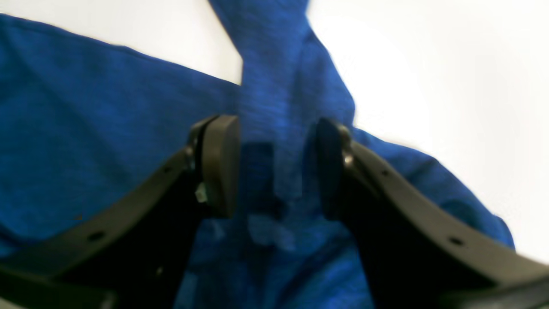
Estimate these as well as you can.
Along the camera's viewing axis, the t-shirt at (107,128) is 146 millimetres out.
Relative to the camera, point (171,21) sits at a depth of 145 millimetres.
From the look of it, point (236,89) is 128 millimetres from the camera.
Measured from the camera, point (478,41) is 135 millimetres away.
Point (411,32) sits 137 millimetres from the camera.
Point (276,19) is at a depth of 123 millimetres.
